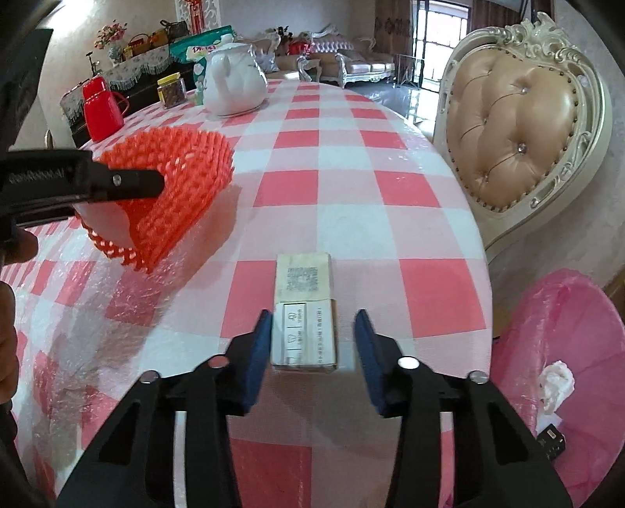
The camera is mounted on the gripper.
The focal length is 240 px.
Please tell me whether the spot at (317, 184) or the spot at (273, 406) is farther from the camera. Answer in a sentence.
The spot at (317, 184) is deeper.
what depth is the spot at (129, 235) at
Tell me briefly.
Roughly 0.109m.
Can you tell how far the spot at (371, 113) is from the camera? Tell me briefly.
0.359m.
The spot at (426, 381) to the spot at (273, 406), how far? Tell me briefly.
Roughly 0.079m.
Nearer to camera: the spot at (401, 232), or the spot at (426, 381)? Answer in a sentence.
The nearer one is the spot at (426, 381).
